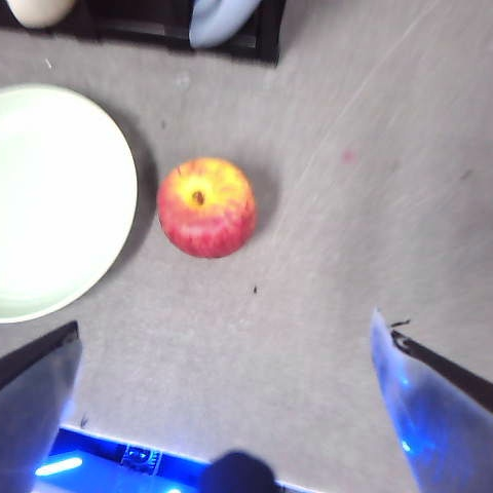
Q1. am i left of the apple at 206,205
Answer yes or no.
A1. No.

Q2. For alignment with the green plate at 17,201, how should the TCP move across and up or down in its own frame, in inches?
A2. You'd move 7.1 inches to the left and 1.5 inches down.

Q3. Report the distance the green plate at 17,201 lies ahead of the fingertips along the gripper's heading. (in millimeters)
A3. That'd be 271 millimeters.

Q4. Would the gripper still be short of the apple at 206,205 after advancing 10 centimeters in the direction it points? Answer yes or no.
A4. Yes.

